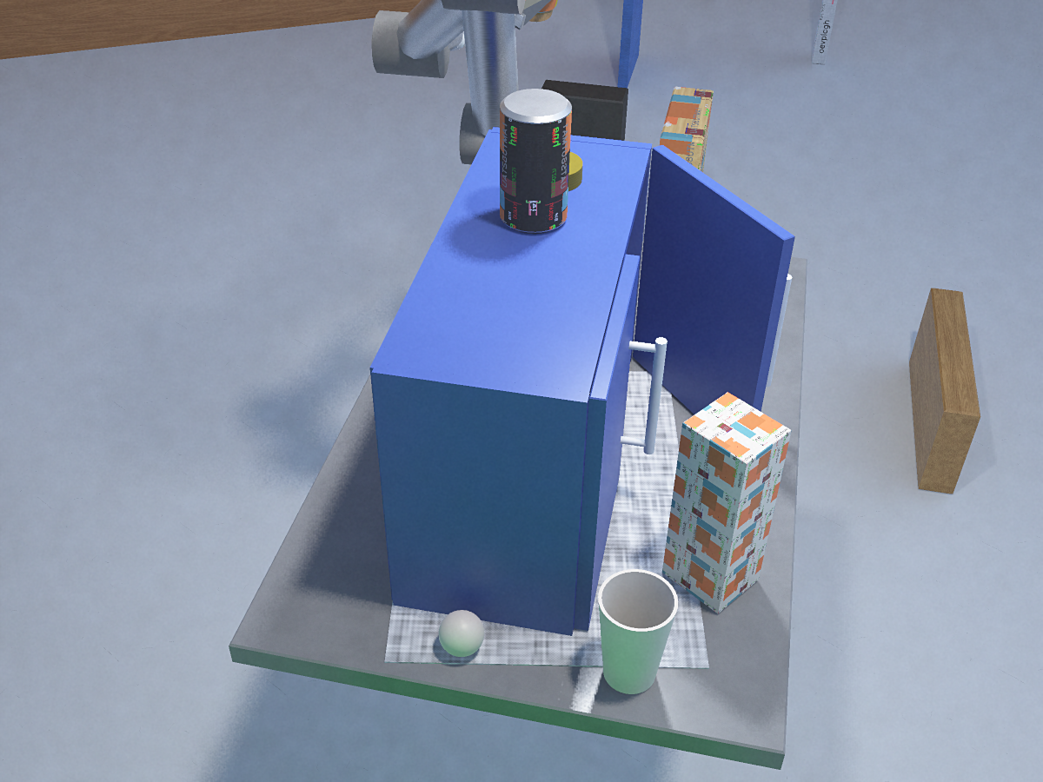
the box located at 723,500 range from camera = 1.015 m
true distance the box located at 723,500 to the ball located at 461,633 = 0.268 m
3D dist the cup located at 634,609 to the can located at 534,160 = 0.421 m
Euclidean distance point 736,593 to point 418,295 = 0.428 m
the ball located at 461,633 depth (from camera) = 1.029 m
